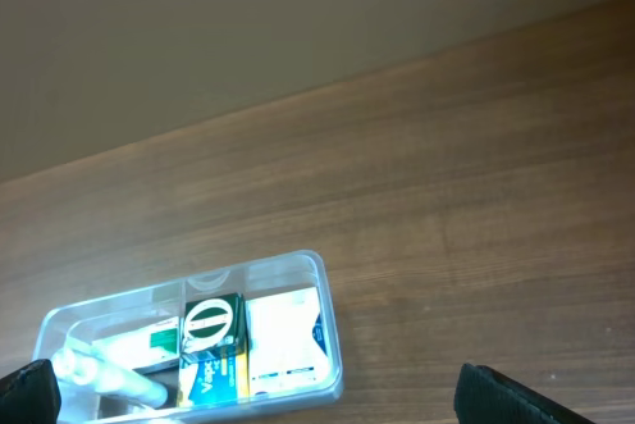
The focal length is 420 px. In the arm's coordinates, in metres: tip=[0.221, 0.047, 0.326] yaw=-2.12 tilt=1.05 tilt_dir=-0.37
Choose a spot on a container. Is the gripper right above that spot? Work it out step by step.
Container: pixel (82, 322)
Spot straight below the gripper: below the image
Offset right in the image ≈ -0.310 m
Offset up in the image ≈ 0.149 m
Image right, in the arm's axes = (cos(yaw), sin(yaw)) = (cos(-2.12), sin(-2.12)) = (-0.522, -0.853)
Image up, in the arm's axes = (-sin(yaw), cos(yaw)) = (0.853, -0.522)
Move = offset right * image right + offset up * image up = -0.310 * (-0.522, -0.853) + 0.149 * (0.853, -0.522) = (0.289, 0.187) m
New position = tip + move = (0.221, 0.047) + (0.289, 0.187) = (0.510, 0.234) m
Length of the move = sqrt(0.289^2 + 0.187^2) = 0.344 m
Lined up (within 0.02 m)? 0.344 >= 0.02, so no
